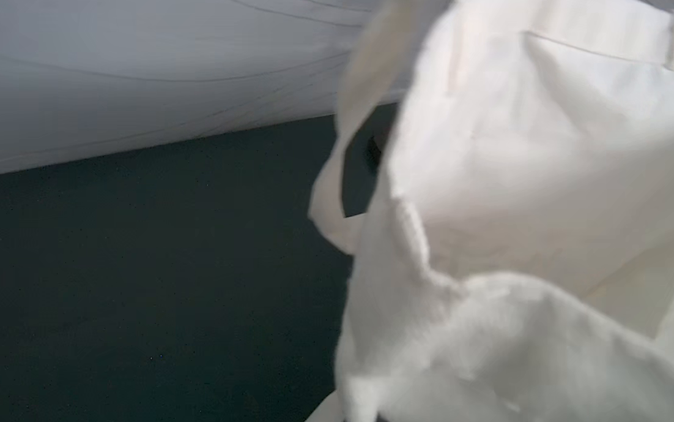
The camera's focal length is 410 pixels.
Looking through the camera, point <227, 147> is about 19.9 inches away.
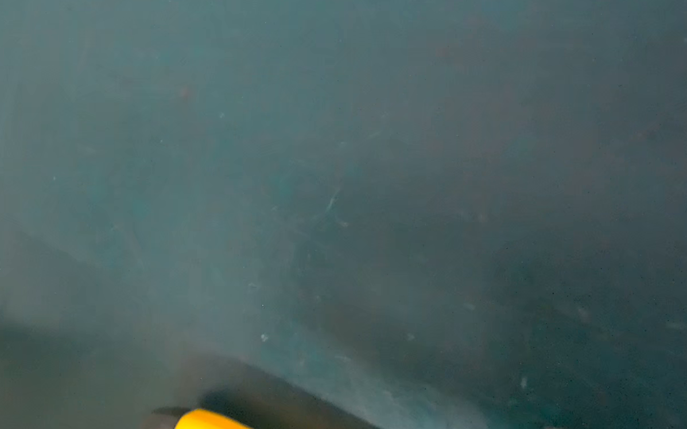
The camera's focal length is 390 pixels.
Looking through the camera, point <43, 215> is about 7.8 inches away.
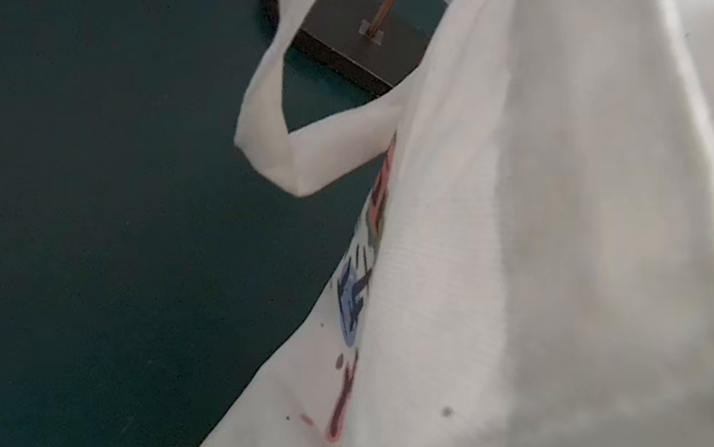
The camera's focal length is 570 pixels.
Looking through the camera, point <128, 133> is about 15.1 inches away.
